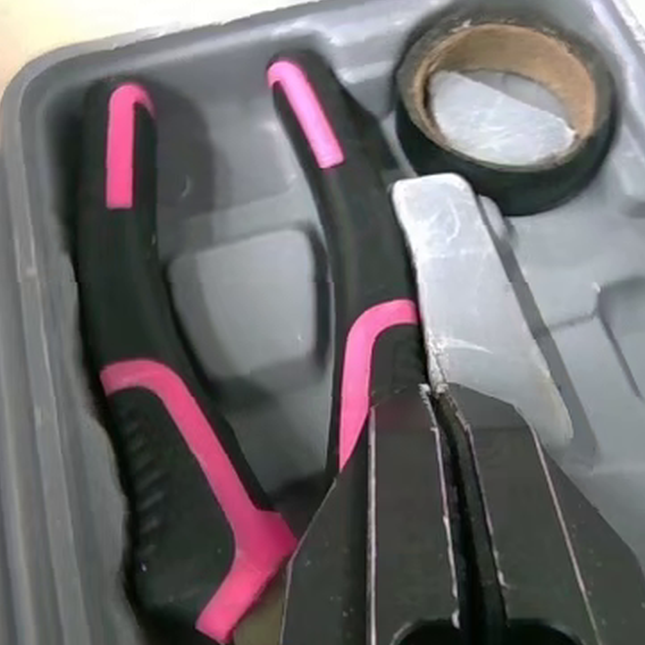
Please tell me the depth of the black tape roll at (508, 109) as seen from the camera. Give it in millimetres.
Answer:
131 millimetres.
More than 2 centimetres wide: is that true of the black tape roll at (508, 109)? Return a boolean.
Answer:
True
